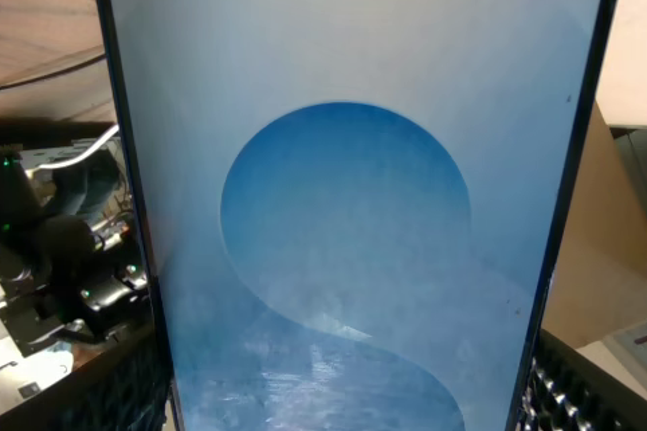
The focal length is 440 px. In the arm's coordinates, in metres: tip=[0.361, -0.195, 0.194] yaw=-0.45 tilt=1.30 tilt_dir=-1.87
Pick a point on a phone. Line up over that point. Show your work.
Phone: pixel (355, 89)
Going straight down, the gripper lands at: (343, 349)
Offset right in the picture ≈ 0.027 m
Offset up in the picture ≈ 0.018 m
Picture right, in the arm's axes = (cos(yaw), sin(yaw)) = (cos(-0.45), sin(-0.45)) = (0.900, -0.435)
Picture up, in the arm's axes = (-sin(yaw), cos(yaw)) = (0.435, 0.900)
Move = offset right × picture right + offset up × picture up = 0.027 × (0.900, -0.435) + 0.018 × (0.435, 0.900) = (0.032, 0.004) m
Target = tip + move = (0.361, -0.195) + (0.032, 0.004) = (0.393, -0.191) m
Length of the move = √(0.032² + 0.004²) = 0.032 m
Lined up to begin with (within 0.02 m)? 0.032 ≥ 0.02, so no
